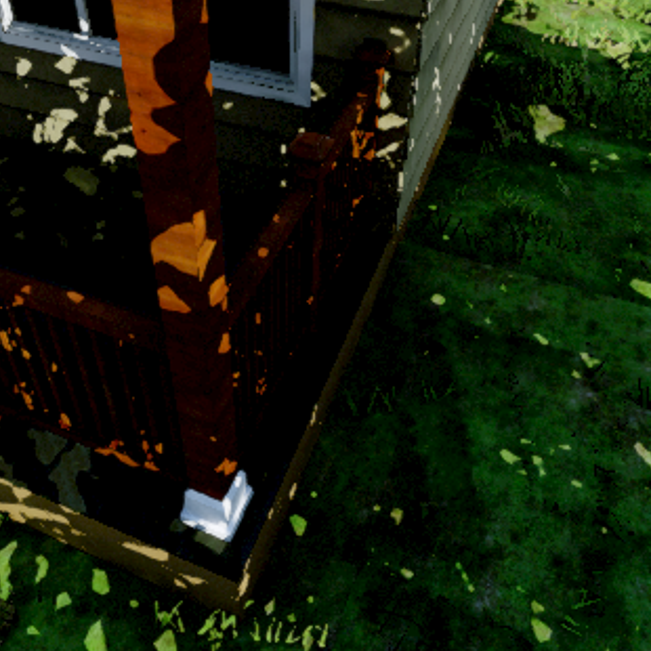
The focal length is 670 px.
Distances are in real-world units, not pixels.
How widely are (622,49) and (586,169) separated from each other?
83.5 inches

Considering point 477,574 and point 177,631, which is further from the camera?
point 477,574

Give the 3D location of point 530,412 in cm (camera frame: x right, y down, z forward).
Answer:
(99, 39, 347)

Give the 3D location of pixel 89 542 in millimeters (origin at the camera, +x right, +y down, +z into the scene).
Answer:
(-948, 831, 2819)

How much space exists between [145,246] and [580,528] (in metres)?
2.46

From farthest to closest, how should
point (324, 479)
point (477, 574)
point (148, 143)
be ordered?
point (324, 479)
point (477, 574)
point (148, 143)

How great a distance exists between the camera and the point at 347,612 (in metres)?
2.85

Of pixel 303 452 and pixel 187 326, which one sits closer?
pixel 187 326

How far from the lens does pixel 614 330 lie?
3.84 m

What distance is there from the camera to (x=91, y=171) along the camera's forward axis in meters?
4.02

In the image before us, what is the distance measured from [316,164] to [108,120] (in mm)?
2029

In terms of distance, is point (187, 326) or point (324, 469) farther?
point (324, 469)

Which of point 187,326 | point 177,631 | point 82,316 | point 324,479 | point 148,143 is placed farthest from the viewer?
point 324,479

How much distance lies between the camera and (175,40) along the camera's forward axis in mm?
1179

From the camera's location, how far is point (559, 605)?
9.54 feet

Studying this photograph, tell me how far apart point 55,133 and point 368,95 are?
224 centimetres

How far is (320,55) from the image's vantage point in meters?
3.10

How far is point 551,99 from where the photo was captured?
5.54 metres

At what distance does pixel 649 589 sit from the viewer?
2.97 meters

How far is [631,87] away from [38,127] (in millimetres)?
4736

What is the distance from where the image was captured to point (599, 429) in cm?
343

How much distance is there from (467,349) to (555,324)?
0.55 meters

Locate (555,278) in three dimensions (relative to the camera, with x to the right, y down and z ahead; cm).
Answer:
(138, -32, 415)
